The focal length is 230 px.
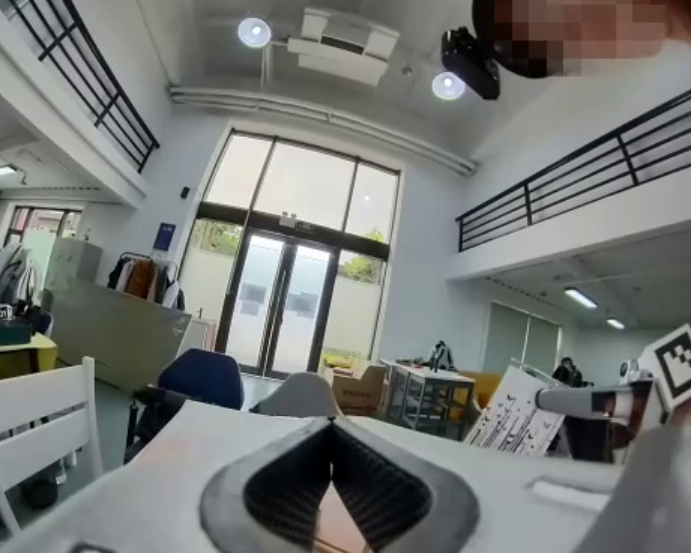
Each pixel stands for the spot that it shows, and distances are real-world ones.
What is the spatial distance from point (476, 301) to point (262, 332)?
4.218 m

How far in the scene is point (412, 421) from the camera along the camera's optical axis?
2233 mm

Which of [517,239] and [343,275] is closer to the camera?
[517,239]

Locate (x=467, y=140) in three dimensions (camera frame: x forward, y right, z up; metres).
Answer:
(4.392, 2.658, 3.025)

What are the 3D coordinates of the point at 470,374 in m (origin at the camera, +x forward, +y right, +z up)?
(3.833, 2.459, -1.837)

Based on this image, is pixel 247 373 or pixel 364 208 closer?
pixel 247 373

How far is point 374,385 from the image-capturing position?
2.828 meters

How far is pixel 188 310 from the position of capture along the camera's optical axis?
3219mm

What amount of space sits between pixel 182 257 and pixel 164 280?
74.2 cm

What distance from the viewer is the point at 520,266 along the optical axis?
2.912 m

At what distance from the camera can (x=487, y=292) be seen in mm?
4475

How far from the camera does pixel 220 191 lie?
376.4cm

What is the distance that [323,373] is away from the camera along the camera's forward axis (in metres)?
3.537

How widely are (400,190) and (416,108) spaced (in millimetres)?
1888

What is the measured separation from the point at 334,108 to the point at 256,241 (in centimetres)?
280.4

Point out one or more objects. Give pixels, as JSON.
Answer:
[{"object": "card", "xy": [514, 412]}]

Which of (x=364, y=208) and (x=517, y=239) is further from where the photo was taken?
(x=364, y=208)

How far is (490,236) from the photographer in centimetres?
374.4
